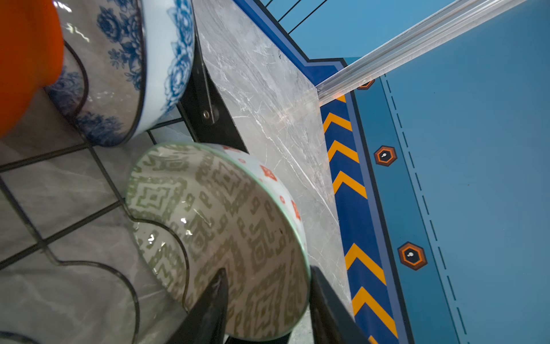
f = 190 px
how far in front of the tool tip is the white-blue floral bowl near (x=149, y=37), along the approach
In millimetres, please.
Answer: 25 mm
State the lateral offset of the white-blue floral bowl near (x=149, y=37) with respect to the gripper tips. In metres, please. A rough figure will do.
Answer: left by 0.04 m
